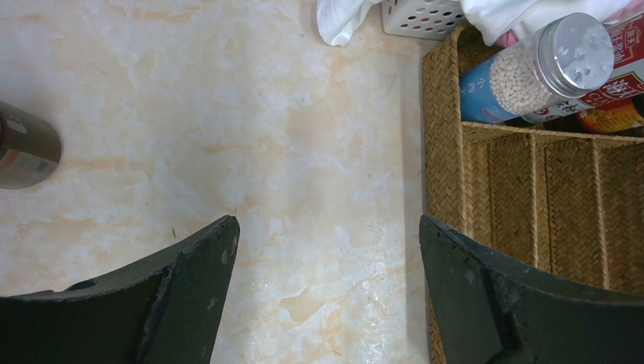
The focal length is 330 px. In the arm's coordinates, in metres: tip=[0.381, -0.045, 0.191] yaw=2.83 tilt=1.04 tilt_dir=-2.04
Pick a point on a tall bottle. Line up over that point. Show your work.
Tall bottle: pixel (29, 140)
Going straight down, the gripper lands at: (281, 229)
Offset right in the picture: about -0.184 m
Offset up in the picture: about 0.059 m
Picture right, in the arm's axes = (cos(yaw), sin(yaw)) = (cos(2.83), sin(2.83)) = (-0.952, 0.307)
Picture up, in the arm's axes = (-sin(yaw), cos(yaw)) = (-0.307, -0.952)
Move = offset right * picture right + offset up * picture up = -0.184 * (-0.952, 0.307) + 0.059 * (-0.307, -0.952) = (0.157, -0.113) m
New position = tip + move = (0.381, -0.045) + (0.157, -0.113) = (0.538, -0.158) m
Length of the move = sqrt(0.157^2 + (-0.113)^2) = 0.193 m
Lined up to begin with (within 0.02 m)? 0.193 >= 0.02, so no
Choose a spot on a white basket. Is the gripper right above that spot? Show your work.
White basket: pixel (415, 18)
Going straight down, the gripper lands at: (281, 229)
Offset right in the picture: about 0.124 m
Offset up in the picture: about 0.210 m
Picture right, in the arm's axes = (cos(yaw), sin(yaw)) = (cos(2.83), sin(2.83)) = (-0.952, 0.307)
Picture up, in the arm's axes = (-sin(yaw), cos(yaw)) = (-0.307, -0.952)
Move = offset right * picture right + offset up * picture up = 0.124 * (-0.952, 0.307) + 0.210 * (-0.307, -0.952) = (-0.183, -0.162) m
New position = tip + move = (0.381, -0.045) + (-0.183, -0.162) = (0.198, -0.207) m
Length of the move = sqrt((-0.183)^2 + (-0.162)^2) = 0.244 m
Lined up (within 0.02 m)? 0.244 >= 0.02, so no
